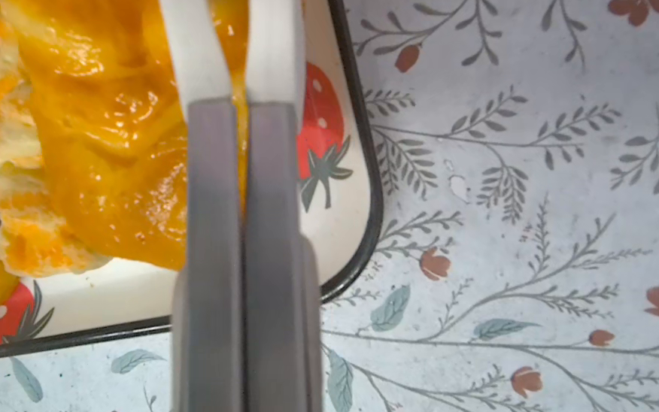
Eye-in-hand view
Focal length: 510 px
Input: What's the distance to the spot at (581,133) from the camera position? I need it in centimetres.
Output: roughly 20.4 centimetres
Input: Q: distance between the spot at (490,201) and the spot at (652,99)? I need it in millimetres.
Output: roughly 64 millimetres
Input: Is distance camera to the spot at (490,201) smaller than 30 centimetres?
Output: yes
